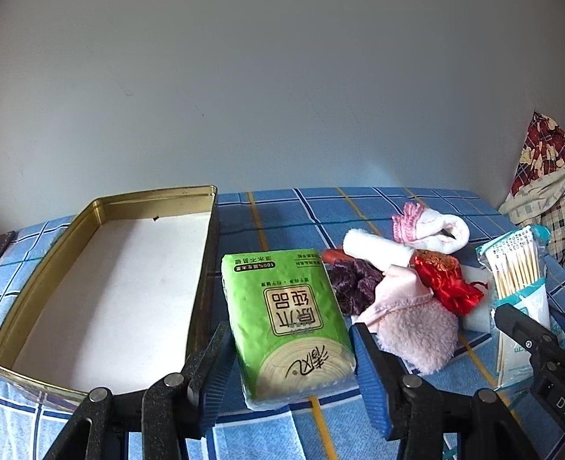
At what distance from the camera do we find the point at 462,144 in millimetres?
497

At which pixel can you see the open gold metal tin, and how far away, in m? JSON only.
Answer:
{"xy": [105, 281], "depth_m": 0.243}

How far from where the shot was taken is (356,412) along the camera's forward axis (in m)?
0.15

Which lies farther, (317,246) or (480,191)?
(480,191)

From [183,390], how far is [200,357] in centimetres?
1.6

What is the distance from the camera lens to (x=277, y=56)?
0.35m

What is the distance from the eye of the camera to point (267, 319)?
0.306ft

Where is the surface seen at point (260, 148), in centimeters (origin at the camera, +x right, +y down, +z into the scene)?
(-3.5, -13.3, 42.2)

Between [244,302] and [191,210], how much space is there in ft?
0.95

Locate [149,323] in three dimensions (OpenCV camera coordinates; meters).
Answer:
(-0.118, 0.079, 0.204)

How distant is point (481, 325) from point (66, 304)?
416 mm

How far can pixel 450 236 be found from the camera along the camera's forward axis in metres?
0.29

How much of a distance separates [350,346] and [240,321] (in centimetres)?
4.3

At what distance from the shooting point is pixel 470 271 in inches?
8.70

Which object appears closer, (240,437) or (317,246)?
(240,437)

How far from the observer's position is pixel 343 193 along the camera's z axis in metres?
0.46

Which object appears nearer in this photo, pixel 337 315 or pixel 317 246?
pixel 337 315

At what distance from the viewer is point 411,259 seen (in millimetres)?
223
